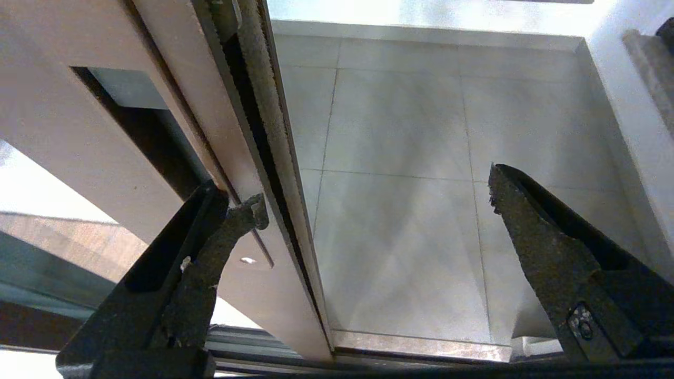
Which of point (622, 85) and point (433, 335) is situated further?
point (622, 85)

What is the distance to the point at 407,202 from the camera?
49.49 inches

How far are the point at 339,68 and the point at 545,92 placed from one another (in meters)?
0.92

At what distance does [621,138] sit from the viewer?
128.2 centimetres

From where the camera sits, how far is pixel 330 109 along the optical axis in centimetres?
146.9

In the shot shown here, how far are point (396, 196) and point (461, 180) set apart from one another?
0.26 meters

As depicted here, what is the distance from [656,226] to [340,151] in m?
1.11

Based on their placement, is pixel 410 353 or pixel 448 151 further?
pixel 448 151

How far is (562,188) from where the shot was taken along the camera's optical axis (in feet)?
4.12

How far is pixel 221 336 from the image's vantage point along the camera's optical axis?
106.5 cm

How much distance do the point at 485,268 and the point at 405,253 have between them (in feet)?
0.87

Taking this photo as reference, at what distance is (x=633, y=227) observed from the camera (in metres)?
1.17

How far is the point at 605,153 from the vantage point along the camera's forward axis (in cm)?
131.7

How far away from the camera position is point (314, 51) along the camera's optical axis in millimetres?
1637

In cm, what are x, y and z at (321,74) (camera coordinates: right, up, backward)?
(-7.9, 53.9, -156.6)

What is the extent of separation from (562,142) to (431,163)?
1.777 feet

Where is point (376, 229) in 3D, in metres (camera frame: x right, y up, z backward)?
(0.134, -0.135, -1.213)

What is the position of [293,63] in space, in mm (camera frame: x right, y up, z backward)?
(-215, 602, -1604)

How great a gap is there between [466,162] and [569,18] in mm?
894

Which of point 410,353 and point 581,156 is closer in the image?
point 410,353

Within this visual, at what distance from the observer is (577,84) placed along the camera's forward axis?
1.49 metres
